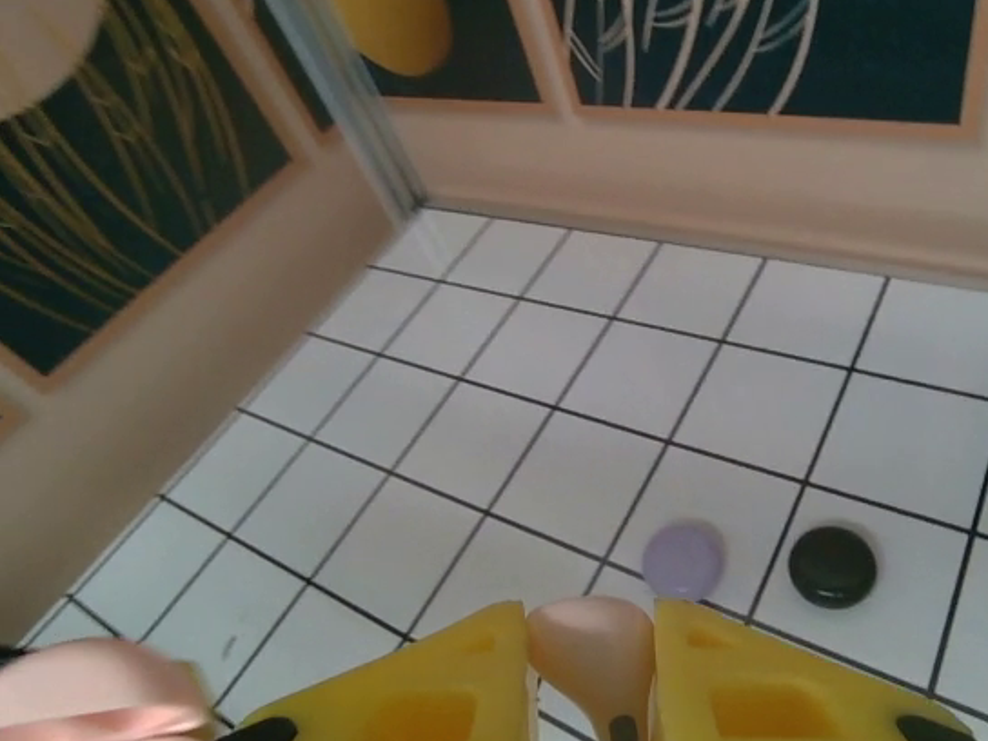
To pick up the black disc located at x=829, y=563, how wide is it across? Use millimetres. Number only.
Answer:
48
What's the z-distance of the black disc located at x=829, y=563 from the camera? Use millimetres. Number only.
Answer:
411
Depth estimate for the purple round disc located at x=683, y=553, please. Use millimetres. Number only.
Answer:
443
